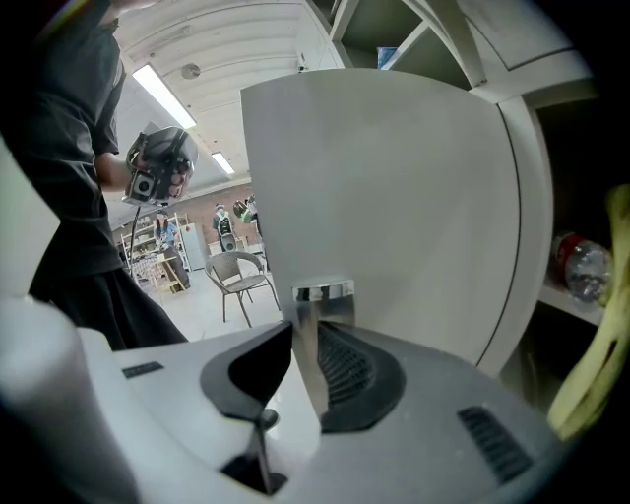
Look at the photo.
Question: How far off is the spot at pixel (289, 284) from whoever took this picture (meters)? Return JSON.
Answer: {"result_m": 0.105}

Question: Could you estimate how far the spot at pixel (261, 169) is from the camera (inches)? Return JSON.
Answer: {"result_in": 3.9}

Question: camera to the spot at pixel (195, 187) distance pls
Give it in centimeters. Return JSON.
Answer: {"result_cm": 393.2}

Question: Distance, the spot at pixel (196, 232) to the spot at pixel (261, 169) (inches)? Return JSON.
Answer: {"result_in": 204.1}

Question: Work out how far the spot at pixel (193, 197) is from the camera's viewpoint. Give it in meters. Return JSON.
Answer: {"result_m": 4.013}

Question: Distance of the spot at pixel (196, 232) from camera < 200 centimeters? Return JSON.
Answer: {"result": false}

